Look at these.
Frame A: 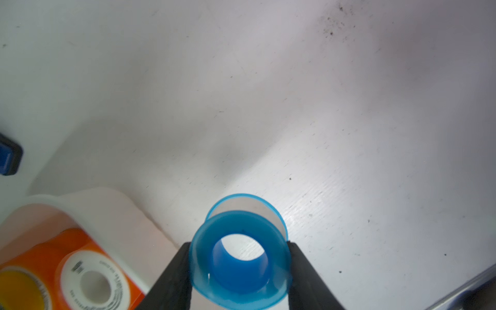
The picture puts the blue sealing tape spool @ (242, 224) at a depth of eighty-three millimetres.
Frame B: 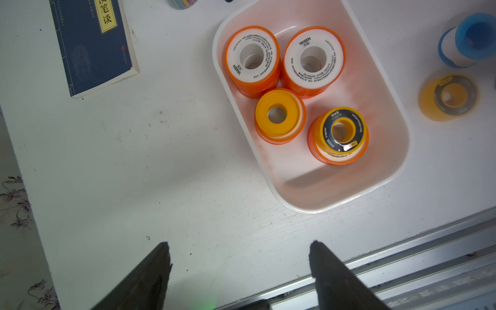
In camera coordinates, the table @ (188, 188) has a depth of two hundred seventy-eight millimetres.
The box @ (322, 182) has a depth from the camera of two hundred forty-seven millimetres.
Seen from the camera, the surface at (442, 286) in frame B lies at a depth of two hundred thirty-two millimetres.
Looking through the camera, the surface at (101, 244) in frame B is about two hundred ninety-five millimetres away.
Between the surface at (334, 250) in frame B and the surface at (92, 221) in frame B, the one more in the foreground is the surface at (334, 250) in frame B.
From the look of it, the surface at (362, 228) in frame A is one hundred eighty-two millimetres from the camera.
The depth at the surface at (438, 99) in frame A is one hundred sixty-three millimetres.
